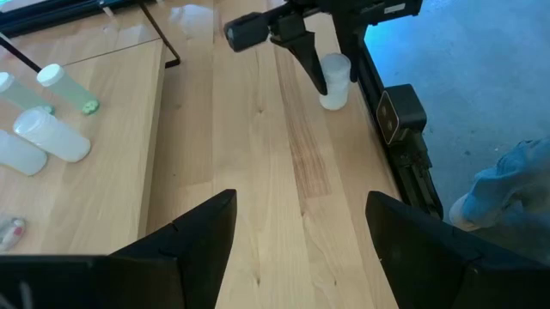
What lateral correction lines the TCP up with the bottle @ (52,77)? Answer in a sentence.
For the fingers to line up with the bottle @ (52,77), the hand should shift 25.9 centimetres left.
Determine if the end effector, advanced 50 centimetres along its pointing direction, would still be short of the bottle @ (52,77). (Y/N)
N.
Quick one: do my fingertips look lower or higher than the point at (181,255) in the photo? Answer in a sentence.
The fingertips are higher in the photo.
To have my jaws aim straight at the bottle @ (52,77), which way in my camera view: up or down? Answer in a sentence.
Going by the hand-eye camera, the hand must shift toward the bottle @ (52,77) up.
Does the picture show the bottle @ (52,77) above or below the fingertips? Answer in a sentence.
In the picture, the bottle @ (52,77) is above the fingertips.
